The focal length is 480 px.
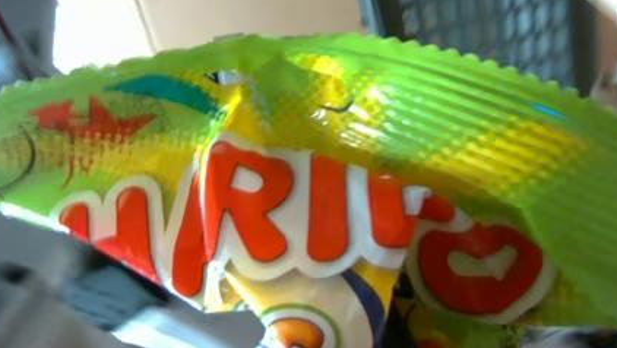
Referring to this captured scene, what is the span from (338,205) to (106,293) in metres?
0.34

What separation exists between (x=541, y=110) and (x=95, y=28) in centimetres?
110.3

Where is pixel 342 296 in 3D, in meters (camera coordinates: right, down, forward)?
(0.005, 0.018, 0.073)

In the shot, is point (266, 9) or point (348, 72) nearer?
point (348, 72)

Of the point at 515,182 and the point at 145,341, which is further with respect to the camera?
the point at 145,341

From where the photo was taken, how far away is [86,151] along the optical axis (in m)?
0.09

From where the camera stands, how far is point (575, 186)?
0.08 metres

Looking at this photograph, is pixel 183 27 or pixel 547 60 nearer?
pixel 547 60

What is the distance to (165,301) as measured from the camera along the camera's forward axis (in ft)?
1.25

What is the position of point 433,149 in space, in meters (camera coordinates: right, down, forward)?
(0.022, -0.004, 0.082)

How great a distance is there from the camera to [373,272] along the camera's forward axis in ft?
0.24

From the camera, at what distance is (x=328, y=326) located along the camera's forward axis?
0.236ft

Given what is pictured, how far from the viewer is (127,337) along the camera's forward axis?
0.39m

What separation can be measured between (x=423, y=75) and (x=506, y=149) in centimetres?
2.0

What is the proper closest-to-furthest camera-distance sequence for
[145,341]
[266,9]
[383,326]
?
[383,326] < [145,341] < [266,9]

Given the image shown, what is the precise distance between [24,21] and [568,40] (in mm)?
3386

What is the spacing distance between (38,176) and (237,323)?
35.7 cm

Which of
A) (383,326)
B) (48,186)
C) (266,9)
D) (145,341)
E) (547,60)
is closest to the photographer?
(383,326)

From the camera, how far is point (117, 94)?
9.2 cm

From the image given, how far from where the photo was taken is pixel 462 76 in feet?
0.26

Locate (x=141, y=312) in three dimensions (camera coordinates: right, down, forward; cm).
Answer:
(-12.4, 10.3, 37.6)

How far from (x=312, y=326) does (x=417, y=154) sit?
0.03m

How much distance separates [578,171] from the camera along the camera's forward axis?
0.08 metres
